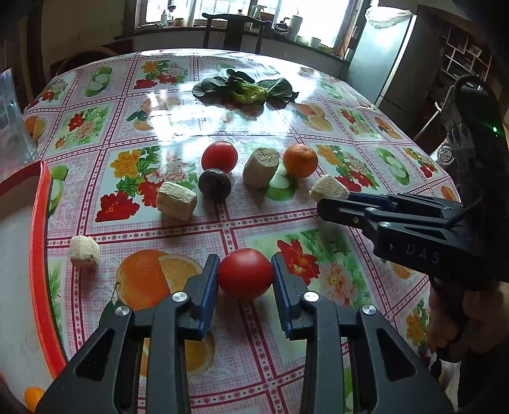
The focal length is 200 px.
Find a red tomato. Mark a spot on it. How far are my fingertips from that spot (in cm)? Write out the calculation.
Where the fingertips would meet: at (244, 260), depth ≈ 13.1 cm
Red tomato: at (244, 273), depth ≈ 10.1 cm
Forward = object depth - fingertip depth = 10.1 - 13.1 = -3.0 cm
Right of the fingertips ≈ 0.0 cm
Down from the fingertips ≈ 0.0 cm
Distance = sqrt(forward^2 + right^2 + down^2) = sqrt((-3.0)^2 + 0.0^2 + 0.0^2) = 3.0 cm
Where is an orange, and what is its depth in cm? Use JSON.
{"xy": [299, 158], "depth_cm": 18.1}
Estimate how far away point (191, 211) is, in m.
0.139
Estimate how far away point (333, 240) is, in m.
0.163
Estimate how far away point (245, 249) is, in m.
0.115
